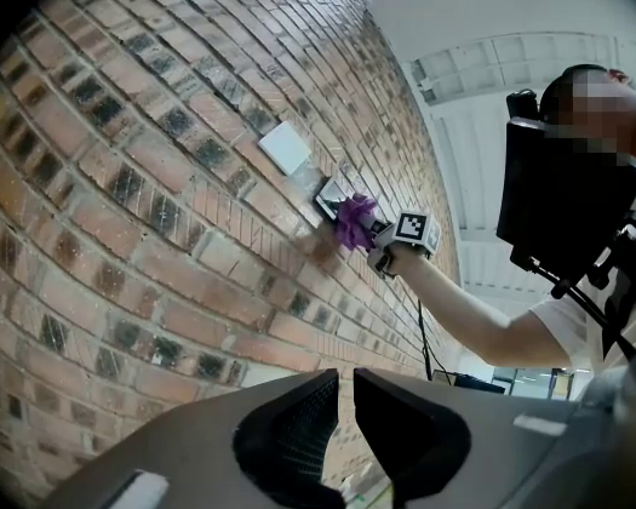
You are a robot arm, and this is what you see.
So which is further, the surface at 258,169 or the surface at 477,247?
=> the surface at 477,247
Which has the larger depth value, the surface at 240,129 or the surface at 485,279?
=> the surface at 485,279
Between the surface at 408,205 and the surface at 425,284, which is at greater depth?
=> the surface at 408,205
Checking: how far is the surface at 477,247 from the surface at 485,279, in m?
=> 0.788 m
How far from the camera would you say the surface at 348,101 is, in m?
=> 0.470 m
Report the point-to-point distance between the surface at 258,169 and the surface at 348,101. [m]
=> 0.393 m
